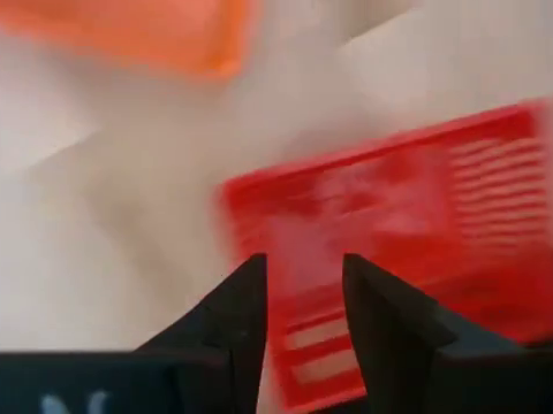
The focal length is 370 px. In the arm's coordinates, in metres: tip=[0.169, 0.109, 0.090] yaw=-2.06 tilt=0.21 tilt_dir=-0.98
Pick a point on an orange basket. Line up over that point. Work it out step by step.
Orange basket: at (179, 35)
Where the gripper would land: (275, 209)
Offset right in the picture ~ -0.051 m
Offset up in the picture ~ 0.093 m
Picture right, in the arm's axes = (cos(yaw), sin(yaw)) = (cos(-2.06), sin(-2.06)) = (-0.470, -0.883)
Picture up, in the arm's axes = (-sin(yaw), cos(yaw)) = (0.883, -0.470)
Move = offset right * picture right + offset up * picture up = -0.051 * (-0.470, -0.883) + 0.093 * (0.883, -0.470) = (0.106, 0.001) m
New position = tip + move = (0.169, 0.109) + (0.106, 0.001) = (0.275, 0.110) m
Distance to move = sqrt(0.106**2 + 0.001**2) = 0.106 m
Lined up to begin with (within 0.02 m)? 0.106 >= 0.02, so no
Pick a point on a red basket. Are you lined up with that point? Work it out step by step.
Red basket: at (427, 201)
Where the gripper would land: (275, 209)
Offset right in the picture ~ 0.093 m
Offset up in the picture ~ 0.003 m
Picture right, in the arm's axes = (cos(yaw), sin(yaw)) = (cos(-2.06), sin(-2.06)) = (-0.470, -0.883)
Picture up, in the arm's axes = (-sin(yaw), cos(yaw)) = (0.883, -0.470)
Move = offset right * picture right + offset up * picture up = 0.093 * (-0.470, -0.883) + 0.003 * (0.883, -0.470) = (-0.041, -0.084) m
New position = tip + move = (0.169, 0.109) + (-0.041, -0.084) = (0.128, 0.025) m
Distance to move = sqrt((-0.041)**2 + (-0.084)**2) = 0.093 m
Lined up (within 0.02 m)? 0.093 >= 0.02, so no
